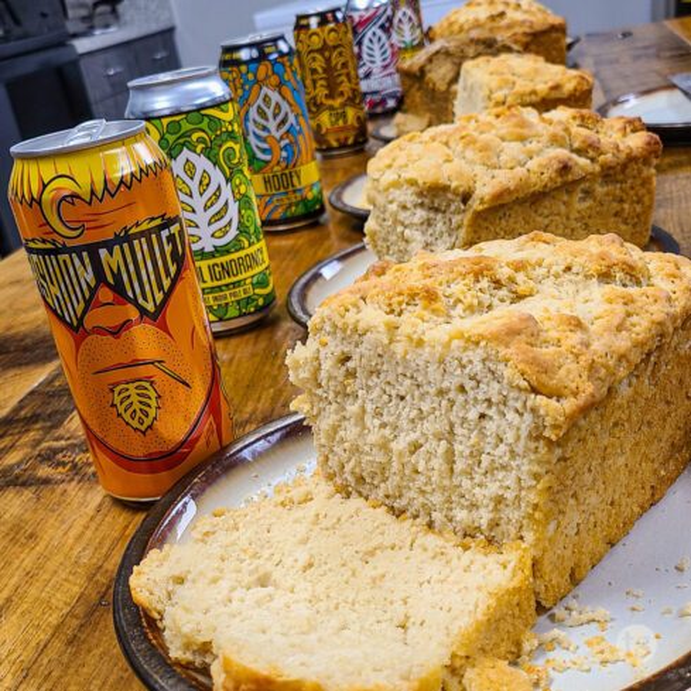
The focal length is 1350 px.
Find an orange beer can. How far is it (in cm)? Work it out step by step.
Position in the image: (122, 301)
Edges: (74, 129), (170, 485)
Size in pixels = sqrt((170 - 74)^2 + (485 - 129)^2) = 369 px
Actual size ≈ 16.4 cm
Distance = focal length * actual size / size in pixels = 1350 * 16.4 / 369 = 60.0 cm
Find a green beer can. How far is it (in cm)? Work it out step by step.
Position in the image: (211, 188)
Edges: (177, 69), (250, 321)
Size in pixels = sqrt((250 - 177)^2 + (321 - 69)^2) = 262 px
Actual size ≈ 14.3 cm
Distance = focal length * actual size / size in pixels = 1350 * 14.3 / 262 = 73.7 cm
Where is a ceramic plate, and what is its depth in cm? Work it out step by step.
Position in the image: (362, 260)
Edges: (291, 288), (670, 235)
Size in pixels = sqrt((670 - 291)^2 + (288 - 235)^2) = 383 px
Actual size ≈ 22.9 cm
Distance = focal length * actual size / size in pixels = 1350 * 22.9 / 383 = 80.7 cm
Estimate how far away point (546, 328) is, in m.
0.56
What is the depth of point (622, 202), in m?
0.80
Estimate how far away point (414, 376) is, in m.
0.56
